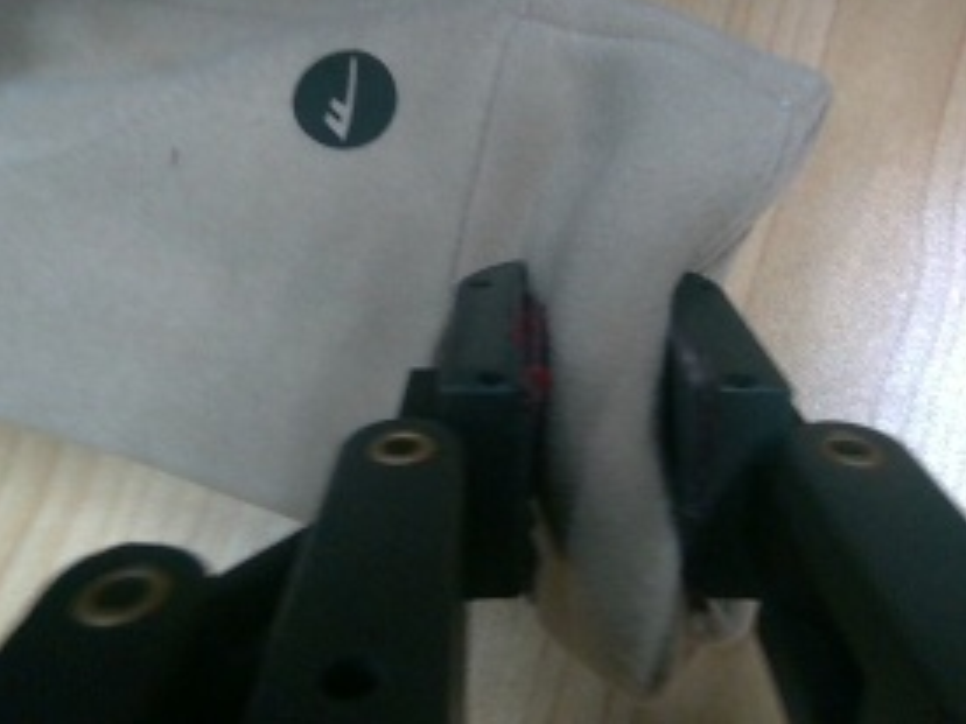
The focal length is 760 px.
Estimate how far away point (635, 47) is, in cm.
11.0
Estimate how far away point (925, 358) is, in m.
0.108
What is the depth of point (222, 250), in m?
0.115
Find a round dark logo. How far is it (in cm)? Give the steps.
Position in the image: (348, 89)
Edges: (311, 136), (383, 64)
Size in pixels = sqrt((383 - 311)^2 + (136 - 64)^2) = 102 px
Real size: about 1.6 cm
Distance = focal length * real size / size in pixels = 760 * 1.6 / 102 = 11.9 cm
